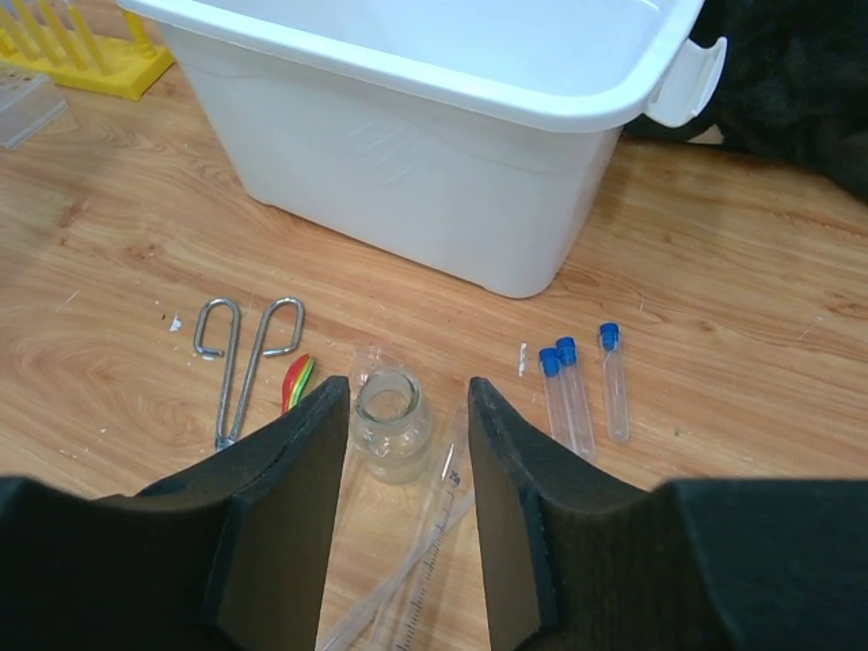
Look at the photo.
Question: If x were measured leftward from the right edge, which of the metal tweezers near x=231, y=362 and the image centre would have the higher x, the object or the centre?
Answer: the object

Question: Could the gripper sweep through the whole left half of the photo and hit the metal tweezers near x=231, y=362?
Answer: yes

